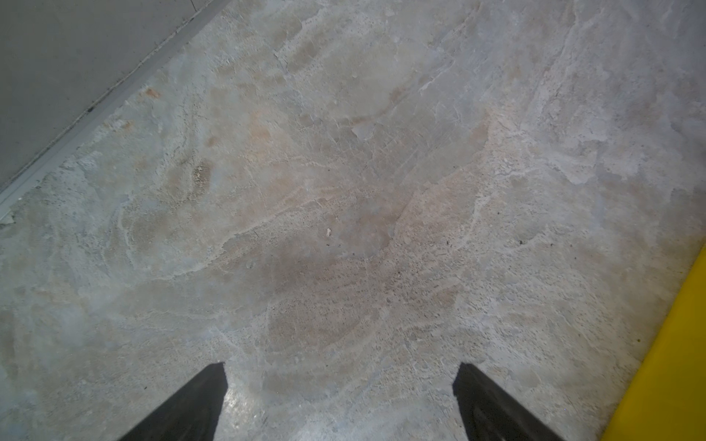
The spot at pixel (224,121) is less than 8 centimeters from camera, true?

nope

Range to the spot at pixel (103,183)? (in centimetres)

16.3 centimeters

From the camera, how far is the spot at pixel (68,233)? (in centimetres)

15.5 centimeters

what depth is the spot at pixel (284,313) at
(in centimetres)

15.9 centimeters

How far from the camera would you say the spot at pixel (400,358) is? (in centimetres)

16.2 centimeters

